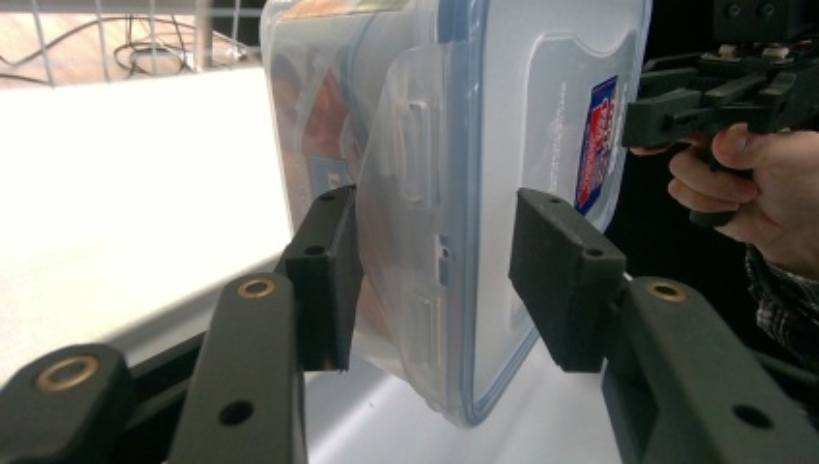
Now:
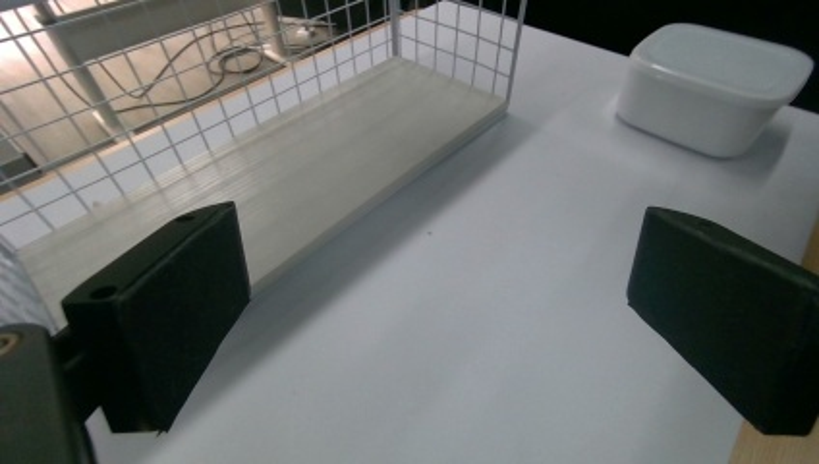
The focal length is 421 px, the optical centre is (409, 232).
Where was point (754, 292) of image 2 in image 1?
on the gripper
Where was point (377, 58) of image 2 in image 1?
hidden
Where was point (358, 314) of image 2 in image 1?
out of view
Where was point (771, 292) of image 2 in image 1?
on the gripper
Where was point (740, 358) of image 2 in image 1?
on the gripper
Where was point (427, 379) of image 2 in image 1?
out of view
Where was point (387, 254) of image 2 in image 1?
[333, 426]
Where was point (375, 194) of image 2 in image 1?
hidden
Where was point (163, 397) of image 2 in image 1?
on the gripper
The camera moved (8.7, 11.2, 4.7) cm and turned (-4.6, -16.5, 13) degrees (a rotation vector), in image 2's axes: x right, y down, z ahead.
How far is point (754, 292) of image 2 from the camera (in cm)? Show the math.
Same point in image 1: it moves with the camera, so can't triangulate
Depth by eye ~ 6.7 cm
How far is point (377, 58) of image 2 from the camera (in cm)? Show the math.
Same point in image 1: hidden, so can't triangulate
Depth by eye ~ 48.3 cm
